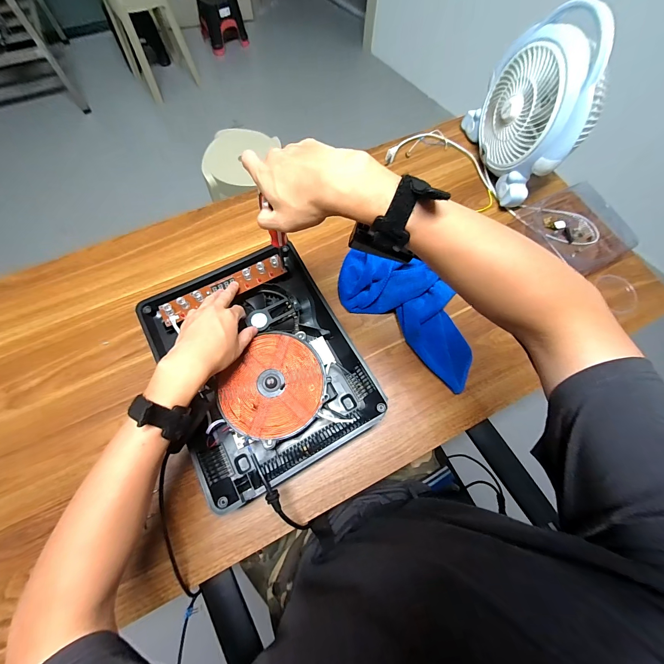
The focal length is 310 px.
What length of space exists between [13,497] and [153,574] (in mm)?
231

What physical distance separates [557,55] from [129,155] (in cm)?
198.1

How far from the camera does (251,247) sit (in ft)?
1.94

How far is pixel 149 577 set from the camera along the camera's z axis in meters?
0.42

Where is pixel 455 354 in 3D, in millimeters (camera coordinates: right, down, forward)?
(207, 37, 520)

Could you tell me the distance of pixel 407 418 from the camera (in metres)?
0.50

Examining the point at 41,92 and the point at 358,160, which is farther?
the point at 41,92

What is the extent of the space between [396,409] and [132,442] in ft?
1.19

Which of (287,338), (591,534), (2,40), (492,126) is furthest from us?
(2,40)

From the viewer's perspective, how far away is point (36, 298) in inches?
21.51

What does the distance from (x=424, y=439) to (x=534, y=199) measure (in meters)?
0.54

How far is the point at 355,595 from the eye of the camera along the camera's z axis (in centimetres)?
30.2

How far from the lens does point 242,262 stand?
540mm

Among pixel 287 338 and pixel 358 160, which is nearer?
pixel 358 160

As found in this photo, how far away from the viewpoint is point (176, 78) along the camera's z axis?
1918 mm

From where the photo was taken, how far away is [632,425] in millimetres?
221

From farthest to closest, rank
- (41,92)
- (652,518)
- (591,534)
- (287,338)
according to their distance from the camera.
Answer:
(41,92) → (287,338) → (591,534) → (652,518)

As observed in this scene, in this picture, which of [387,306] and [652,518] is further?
[387,306]

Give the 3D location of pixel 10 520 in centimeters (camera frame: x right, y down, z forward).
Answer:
(-45.4, 26.7, 44.1)

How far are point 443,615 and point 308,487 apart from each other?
25.6 centimetres

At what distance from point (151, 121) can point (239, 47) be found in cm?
90.1

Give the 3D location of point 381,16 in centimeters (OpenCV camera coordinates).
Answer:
(30.0, -192.0, 189.7)

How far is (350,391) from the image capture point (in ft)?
1.61
